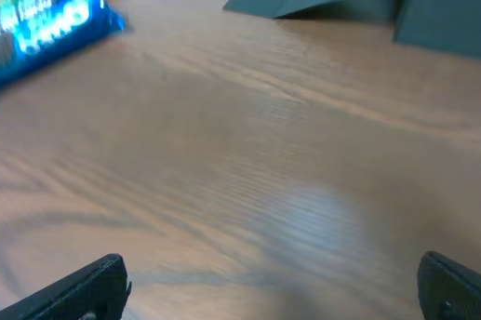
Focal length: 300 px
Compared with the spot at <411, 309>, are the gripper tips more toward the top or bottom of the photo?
top

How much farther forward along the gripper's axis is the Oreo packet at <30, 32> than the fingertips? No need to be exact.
about 0.26 m

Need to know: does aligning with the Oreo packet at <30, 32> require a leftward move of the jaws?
yes

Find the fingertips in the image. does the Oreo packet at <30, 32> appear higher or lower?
higher

